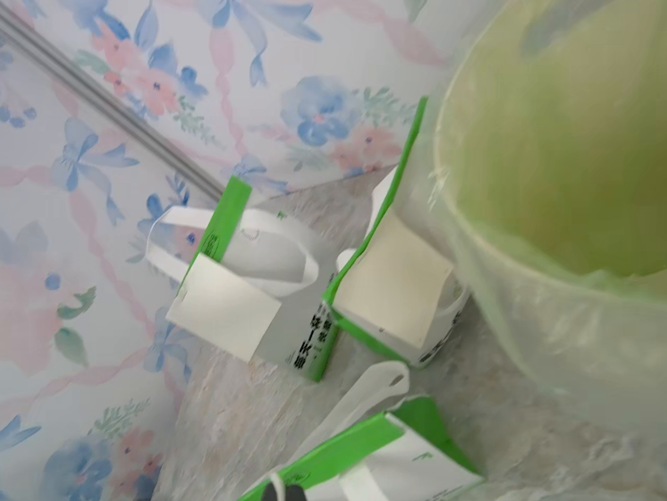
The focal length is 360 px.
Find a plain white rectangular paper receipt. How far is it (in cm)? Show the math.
Location: (219, 308)
Opposite edges: (182, 285), (266, 330)
Size in pixels = sqrt((266 - 182)^2 + (330 - 285)^2) = 95 px
Physical size: about 12.4 cm
Distance from the camera = focal length * physical size / size in pixels = 360 * 12.4 / 95 = 47.0 cm
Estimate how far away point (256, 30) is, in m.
0.54
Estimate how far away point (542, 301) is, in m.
0.18
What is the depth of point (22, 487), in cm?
64.9
